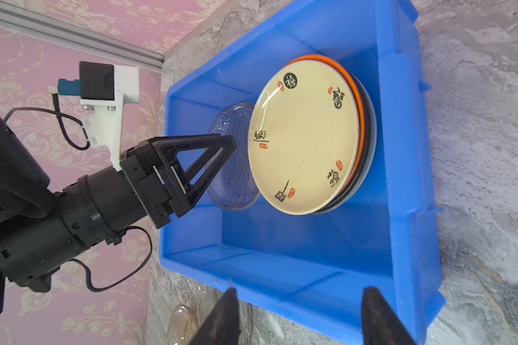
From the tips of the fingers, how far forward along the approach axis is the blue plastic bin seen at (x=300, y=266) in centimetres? 15.8cm
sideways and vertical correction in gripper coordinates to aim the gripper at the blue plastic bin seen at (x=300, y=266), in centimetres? right by 0.3cm and down by 16.0cm
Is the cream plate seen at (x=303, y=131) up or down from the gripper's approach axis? down
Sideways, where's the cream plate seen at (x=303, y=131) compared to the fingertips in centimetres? right by 0.5cm
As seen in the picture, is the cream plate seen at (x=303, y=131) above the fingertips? yes
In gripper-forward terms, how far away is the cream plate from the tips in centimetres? 21.5cm
